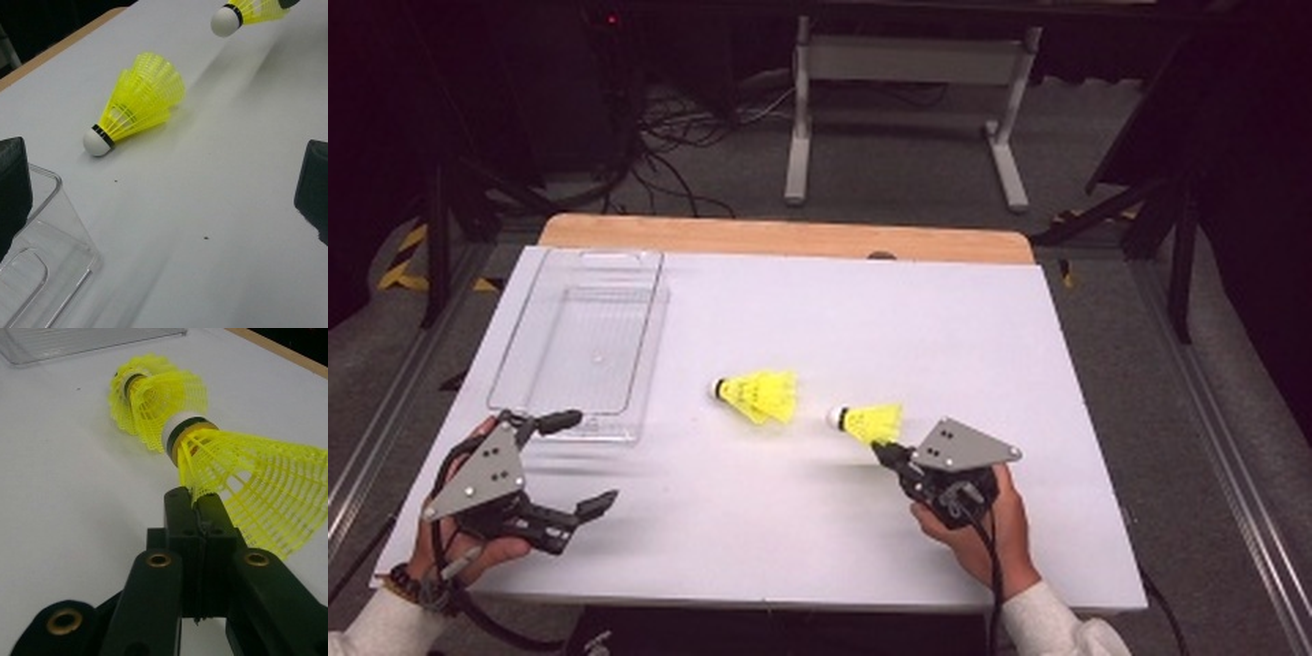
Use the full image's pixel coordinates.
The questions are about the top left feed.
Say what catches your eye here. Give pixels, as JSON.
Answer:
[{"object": "clear plastic tray", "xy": [58, 272]}]

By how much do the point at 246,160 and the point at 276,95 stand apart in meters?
0.103

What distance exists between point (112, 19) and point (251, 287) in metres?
0.591

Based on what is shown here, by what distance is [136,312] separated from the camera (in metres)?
0.173

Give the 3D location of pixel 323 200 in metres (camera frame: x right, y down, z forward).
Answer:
(0.042, 0.010, 0.082)

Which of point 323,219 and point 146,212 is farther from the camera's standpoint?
point 146,212

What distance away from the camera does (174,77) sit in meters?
0.296

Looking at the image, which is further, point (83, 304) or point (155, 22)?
point (155, 22)

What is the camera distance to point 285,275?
0.582ft

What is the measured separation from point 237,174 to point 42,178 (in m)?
0.149

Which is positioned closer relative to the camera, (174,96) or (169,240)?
(169,240)

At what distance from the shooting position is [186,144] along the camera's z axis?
0.278 metres

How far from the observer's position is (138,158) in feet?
0.901

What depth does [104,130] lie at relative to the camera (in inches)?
10.74

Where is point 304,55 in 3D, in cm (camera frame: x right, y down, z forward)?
(16.6, -13.0, 36.5)

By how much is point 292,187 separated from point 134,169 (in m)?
0.127

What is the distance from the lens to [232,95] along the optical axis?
32.6cm

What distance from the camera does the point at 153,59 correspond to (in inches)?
11.50
